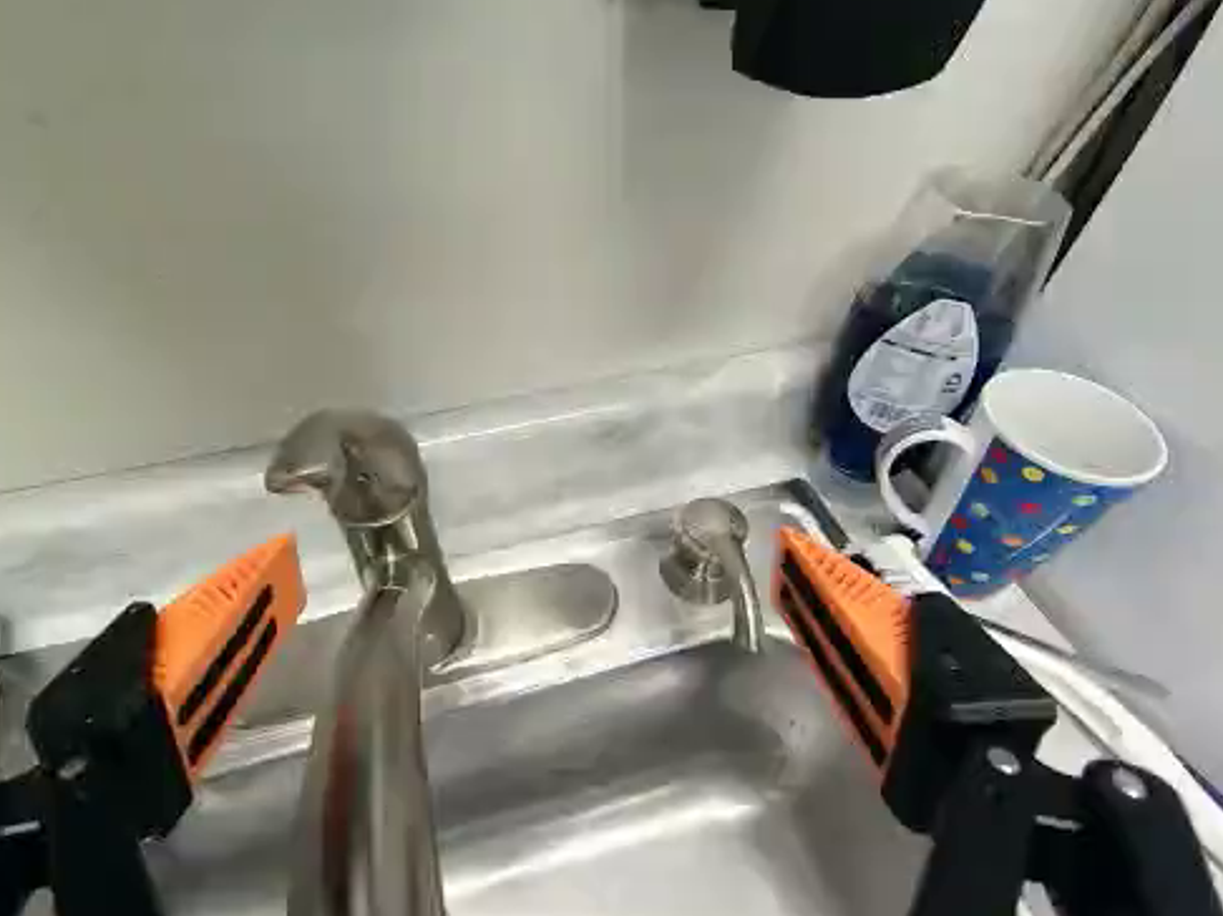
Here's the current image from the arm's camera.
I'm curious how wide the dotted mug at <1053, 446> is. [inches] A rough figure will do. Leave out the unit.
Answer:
4
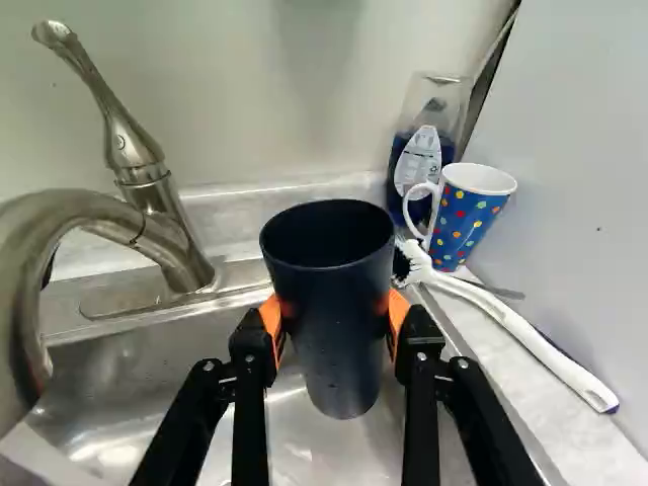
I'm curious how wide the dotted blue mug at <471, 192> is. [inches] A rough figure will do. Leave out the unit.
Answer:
4
